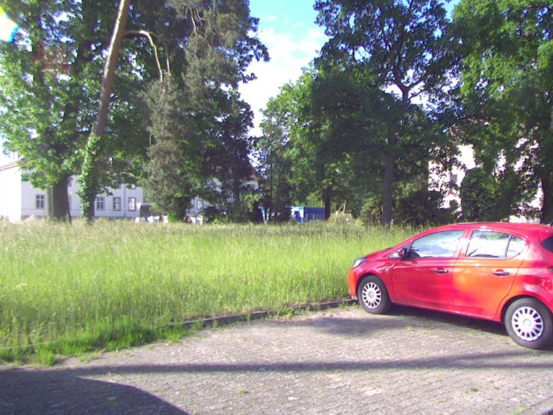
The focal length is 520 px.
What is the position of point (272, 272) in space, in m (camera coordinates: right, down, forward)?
(-0.05, 1.09, 9.14)

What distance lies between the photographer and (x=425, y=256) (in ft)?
24.6

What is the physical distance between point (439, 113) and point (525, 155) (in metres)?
9.42

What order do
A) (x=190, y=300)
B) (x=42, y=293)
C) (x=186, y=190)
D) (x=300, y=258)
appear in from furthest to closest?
(x=186, y=190), (x=300, y=258), (x=190, y=300), (x=42, y=293)

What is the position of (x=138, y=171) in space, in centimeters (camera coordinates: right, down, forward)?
(-688, -173, 2662)

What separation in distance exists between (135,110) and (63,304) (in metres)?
21.2

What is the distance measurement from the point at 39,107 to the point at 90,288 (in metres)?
21.2

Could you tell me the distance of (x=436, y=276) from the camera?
7.29 meters

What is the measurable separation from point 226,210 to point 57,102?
28.5 metres

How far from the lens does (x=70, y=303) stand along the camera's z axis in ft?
21.8

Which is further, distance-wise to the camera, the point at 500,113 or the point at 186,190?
the point at 186,190

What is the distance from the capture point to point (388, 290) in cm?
802

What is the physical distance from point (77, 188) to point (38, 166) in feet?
7.51

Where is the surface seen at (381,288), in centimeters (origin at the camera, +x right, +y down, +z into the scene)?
(165, 121, 806)

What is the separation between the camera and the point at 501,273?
6.57 metres

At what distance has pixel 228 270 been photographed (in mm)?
8783

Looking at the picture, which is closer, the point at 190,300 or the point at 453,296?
the point at 453,296

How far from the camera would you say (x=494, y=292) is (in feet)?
21.7

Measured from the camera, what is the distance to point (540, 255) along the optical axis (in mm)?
6300

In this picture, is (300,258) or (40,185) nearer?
(300,258)

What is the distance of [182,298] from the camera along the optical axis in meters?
7.43

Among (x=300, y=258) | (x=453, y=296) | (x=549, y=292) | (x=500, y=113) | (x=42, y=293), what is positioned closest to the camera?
(x=549, y=292)

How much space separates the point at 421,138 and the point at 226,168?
87.7 ft
